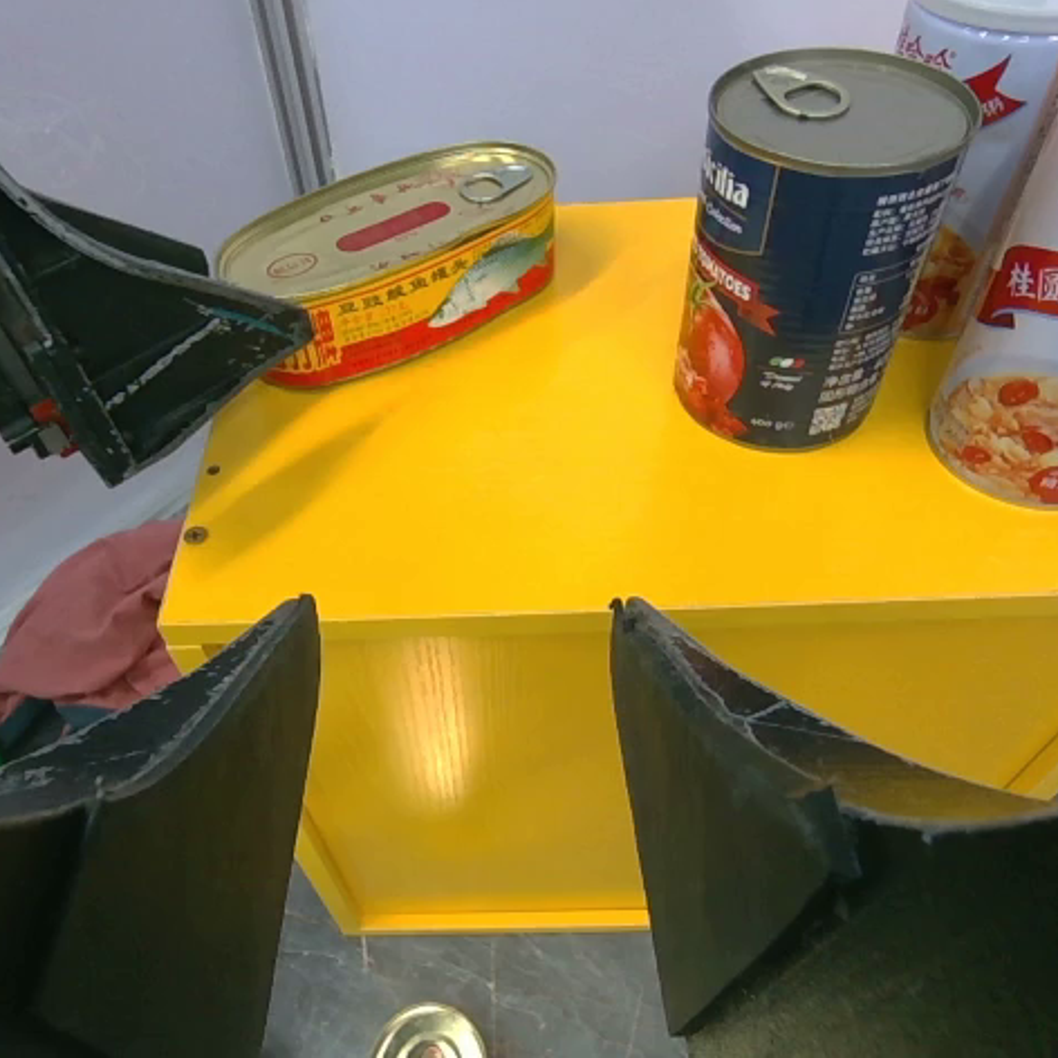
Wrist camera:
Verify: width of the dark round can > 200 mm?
No

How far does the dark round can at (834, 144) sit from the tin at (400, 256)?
About 160 mm

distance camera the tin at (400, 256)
About 335 mm

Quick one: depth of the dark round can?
About 237 mm

